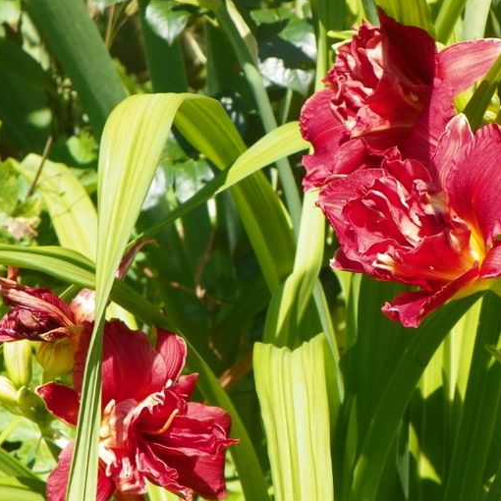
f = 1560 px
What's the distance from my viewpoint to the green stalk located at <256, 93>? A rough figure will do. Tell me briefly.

About 38 in.

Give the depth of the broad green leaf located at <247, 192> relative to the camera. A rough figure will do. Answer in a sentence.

The depth is 36 in.

